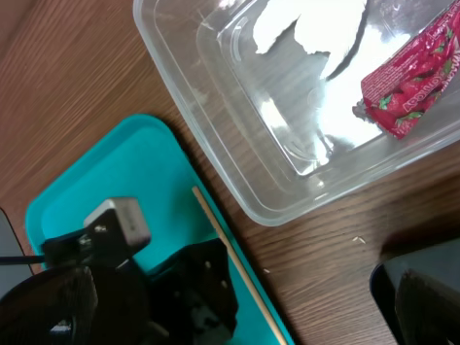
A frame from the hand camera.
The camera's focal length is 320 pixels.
Looking at the red wrapper at <404, 86> and the wooden stick at <265, 311>, the one closer to the robot's fingers is the red wrapper.
